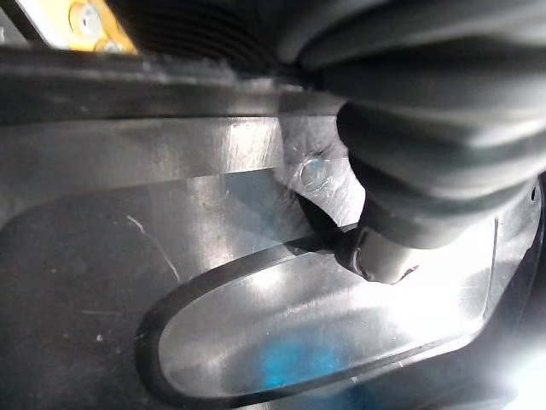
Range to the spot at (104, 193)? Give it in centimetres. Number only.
9.5
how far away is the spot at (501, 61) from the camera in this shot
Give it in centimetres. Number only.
3.8
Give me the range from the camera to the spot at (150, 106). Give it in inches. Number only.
3.2
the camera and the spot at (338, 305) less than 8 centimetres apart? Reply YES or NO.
NO.
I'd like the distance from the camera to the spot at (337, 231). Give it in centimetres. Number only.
11.9
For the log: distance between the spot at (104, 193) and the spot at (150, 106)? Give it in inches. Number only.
1.5
